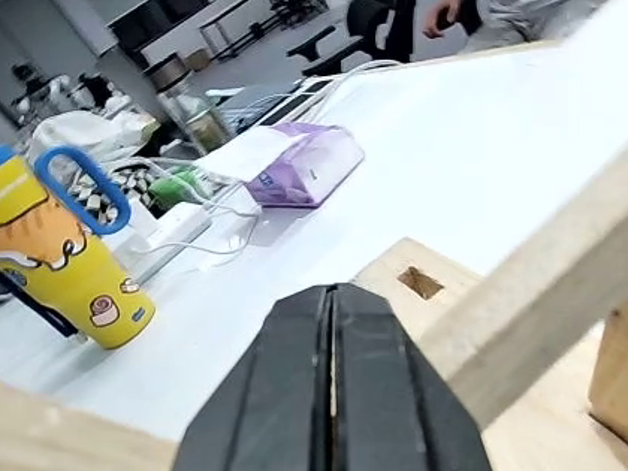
The camera is separated from the crossbar at pixel (555,257) by eight centimetres.
From the crossbar at pixel (555,257) to the surface at (624,371) it is nine centimetres.
Between the surface at (471,87) and the surface at (47,250), the lens is nearest to the surface at (47,250).
From the camera's viewpoint, the farther of the surface at (624,371) and the surface at (407,93) is the surface at (407,93).
In camera coordinates, the surface at (553,91) has a depth of forty-two centimetres.
The segment joining the surface at (135,328) and the surface at (407,93) has a length of forty-five centimetres.
The camera depth at the surface at (492,97) is forty-eight centimetres.
